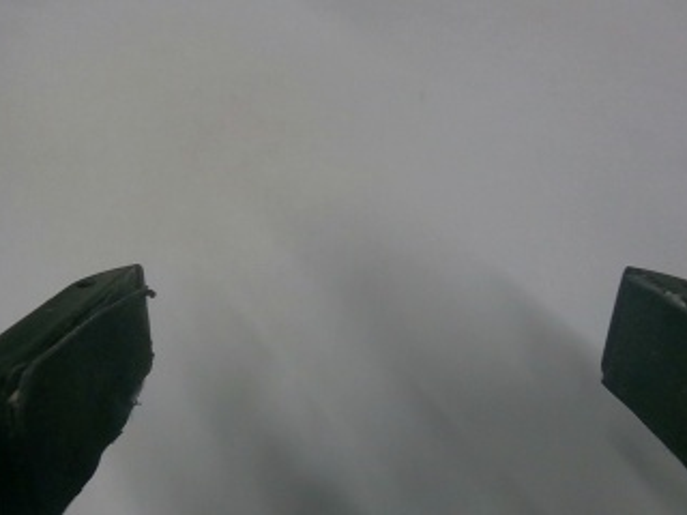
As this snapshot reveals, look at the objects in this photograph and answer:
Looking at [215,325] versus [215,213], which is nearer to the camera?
[215,325]

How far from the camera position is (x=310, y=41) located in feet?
0.79

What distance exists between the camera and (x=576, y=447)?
0.13m

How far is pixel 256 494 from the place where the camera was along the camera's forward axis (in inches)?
4.83

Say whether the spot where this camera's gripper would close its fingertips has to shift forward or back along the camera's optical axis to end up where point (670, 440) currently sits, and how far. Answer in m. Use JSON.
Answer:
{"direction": "back", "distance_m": 0.036}

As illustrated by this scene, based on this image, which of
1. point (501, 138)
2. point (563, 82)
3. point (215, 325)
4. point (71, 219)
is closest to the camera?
point (215, 325)

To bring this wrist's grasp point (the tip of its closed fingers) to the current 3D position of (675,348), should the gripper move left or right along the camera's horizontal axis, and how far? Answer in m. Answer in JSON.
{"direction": "right", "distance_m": 0.048}

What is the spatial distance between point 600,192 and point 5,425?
199mm

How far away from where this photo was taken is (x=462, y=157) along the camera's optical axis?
19.5cm

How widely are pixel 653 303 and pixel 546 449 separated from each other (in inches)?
2.73

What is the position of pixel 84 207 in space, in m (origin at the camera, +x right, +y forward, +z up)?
(-0.100, 0.176, 0.020)

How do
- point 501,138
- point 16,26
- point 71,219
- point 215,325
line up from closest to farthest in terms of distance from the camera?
point 215,325 < point 71,219 < point 501,138 < point 16,26

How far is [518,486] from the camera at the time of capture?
0.412 ft

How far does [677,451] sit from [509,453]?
59 mm

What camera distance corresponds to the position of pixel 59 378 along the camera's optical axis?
0.06 meters

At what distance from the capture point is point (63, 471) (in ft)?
0.20

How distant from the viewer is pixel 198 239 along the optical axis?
0.17 m

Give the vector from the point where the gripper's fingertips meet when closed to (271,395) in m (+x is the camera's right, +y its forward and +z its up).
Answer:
(-0.026, 0.025, -0.035)

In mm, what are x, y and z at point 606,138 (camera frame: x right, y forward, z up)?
(113, 203, 51)

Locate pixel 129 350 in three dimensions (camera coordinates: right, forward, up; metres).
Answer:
(-0.037, 0.079, -0.016)

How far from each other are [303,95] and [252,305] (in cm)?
11.1

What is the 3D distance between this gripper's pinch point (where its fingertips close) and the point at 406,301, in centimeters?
4.7

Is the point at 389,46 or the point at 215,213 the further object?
the point at 389,46

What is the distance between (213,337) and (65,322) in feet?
0.27

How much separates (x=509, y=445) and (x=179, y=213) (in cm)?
13.6

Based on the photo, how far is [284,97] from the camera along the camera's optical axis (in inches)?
8.47

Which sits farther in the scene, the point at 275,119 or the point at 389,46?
the point at 389,46
